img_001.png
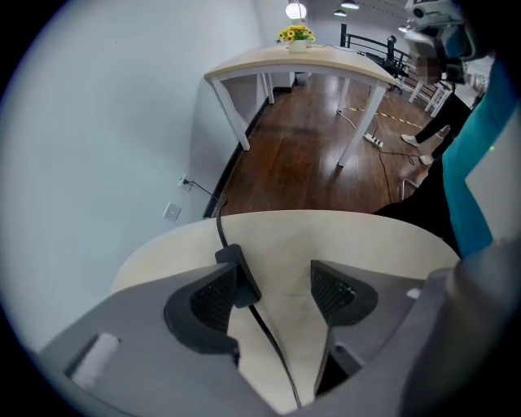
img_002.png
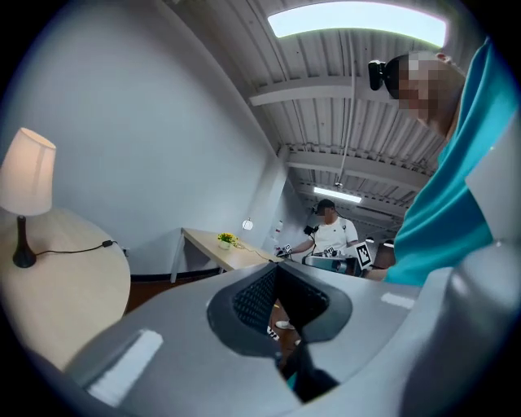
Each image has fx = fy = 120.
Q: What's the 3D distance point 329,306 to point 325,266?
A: About 23.2 centimetres apart.
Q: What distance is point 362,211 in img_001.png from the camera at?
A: Estimated at 66.3 centimetres.
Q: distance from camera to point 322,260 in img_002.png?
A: Point 322,260 in img_002.png sits about 24.3 centimetres away.
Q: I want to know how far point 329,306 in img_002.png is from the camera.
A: Around 4.7 centimetres.
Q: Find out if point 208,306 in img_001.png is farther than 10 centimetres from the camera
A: No.
